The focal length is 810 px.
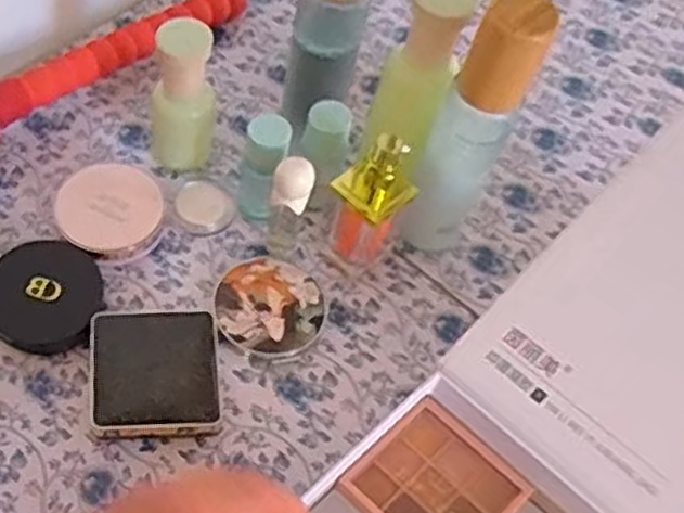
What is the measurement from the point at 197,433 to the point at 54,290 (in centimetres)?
12.4

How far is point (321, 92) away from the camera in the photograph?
51.8cm

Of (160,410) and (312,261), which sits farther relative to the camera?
(312,261)

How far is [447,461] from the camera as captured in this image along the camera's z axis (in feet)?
1.51

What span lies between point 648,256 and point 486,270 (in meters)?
0.12

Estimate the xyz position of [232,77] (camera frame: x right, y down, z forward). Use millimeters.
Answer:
(-87, -135, 622)

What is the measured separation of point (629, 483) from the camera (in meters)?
0.44

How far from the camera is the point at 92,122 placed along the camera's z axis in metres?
0.58

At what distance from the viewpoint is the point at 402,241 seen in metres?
0.56

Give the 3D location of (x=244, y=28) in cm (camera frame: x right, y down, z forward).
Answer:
(-8.2, -17.9, 65.4)

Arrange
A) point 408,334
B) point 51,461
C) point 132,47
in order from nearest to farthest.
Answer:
point 51,461
point 408,334
point 132,47

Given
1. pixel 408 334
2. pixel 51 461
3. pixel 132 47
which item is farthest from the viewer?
pixel 132 47

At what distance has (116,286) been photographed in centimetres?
50.1

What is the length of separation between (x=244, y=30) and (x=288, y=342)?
0.28 metres

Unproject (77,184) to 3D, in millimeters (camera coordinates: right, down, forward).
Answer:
(-175, -47, 512)

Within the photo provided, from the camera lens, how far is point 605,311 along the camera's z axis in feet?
1.51

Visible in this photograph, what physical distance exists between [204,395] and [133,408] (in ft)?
0.13

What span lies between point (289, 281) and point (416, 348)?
0.09 m

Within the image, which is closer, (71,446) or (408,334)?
(71,446)

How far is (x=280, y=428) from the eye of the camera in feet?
1.54

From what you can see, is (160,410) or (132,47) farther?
(132,47)

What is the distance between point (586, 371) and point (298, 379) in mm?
156

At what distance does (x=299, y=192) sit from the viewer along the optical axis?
1.597ft
